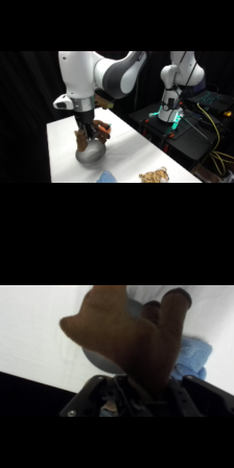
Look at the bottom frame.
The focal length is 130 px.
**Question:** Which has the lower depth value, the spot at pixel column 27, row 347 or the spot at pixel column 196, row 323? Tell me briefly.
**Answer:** The spot at pixel column 196, row 323 is closer.

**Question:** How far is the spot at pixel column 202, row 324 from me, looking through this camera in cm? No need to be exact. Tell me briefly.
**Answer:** Somewhere near 31 cm.

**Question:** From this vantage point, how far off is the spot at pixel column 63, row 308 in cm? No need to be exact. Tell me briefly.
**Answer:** The depth is 33 cm.

